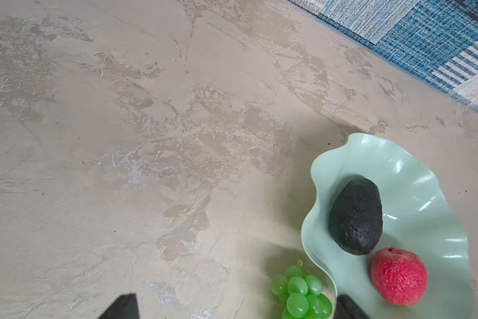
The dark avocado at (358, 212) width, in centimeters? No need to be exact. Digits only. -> 6
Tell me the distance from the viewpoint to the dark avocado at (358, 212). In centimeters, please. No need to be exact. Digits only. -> 30
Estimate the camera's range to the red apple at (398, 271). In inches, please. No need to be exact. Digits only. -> 12
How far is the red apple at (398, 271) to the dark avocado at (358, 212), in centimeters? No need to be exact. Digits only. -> 7
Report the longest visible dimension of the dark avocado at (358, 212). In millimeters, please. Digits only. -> 84
